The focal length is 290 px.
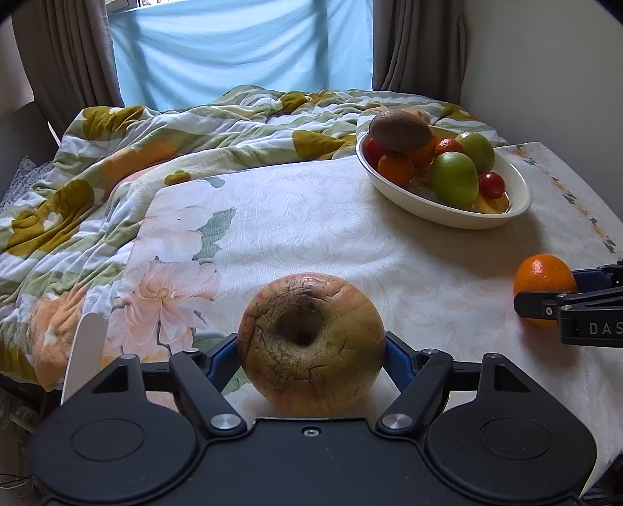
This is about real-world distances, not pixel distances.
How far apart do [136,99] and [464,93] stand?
1621mm

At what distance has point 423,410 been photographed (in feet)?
0.210

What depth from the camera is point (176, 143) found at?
695mm

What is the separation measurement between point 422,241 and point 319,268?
0.297 ft

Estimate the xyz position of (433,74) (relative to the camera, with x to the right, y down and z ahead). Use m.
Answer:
(0.603, -0.980, 1.100)

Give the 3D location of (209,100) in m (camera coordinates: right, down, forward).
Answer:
(-0.506, -0.852, 1.199)

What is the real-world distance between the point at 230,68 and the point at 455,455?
5.010 feet

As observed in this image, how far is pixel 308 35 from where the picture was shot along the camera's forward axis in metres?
1.049

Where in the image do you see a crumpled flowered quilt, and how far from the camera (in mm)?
(117, 175), 636 mm

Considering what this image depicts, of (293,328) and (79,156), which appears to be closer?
(293,328)

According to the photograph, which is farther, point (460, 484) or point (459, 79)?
point (459, 79)

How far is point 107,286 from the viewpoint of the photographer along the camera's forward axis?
1.424ft

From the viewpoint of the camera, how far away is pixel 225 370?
0.111 meters

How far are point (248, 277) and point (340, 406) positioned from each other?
0.415 feet

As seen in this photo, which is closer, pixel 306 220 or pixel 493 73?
pixel 306 220

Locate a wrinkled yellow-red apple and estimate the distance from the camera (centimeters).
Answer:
(312, 343), 11.4 centimeters

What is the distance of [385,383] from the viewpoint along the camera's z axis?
0.509 feet

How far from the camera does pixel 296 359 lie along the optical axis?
10.9 centimetres

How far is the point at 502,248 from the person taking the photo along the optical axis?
0.222 meters
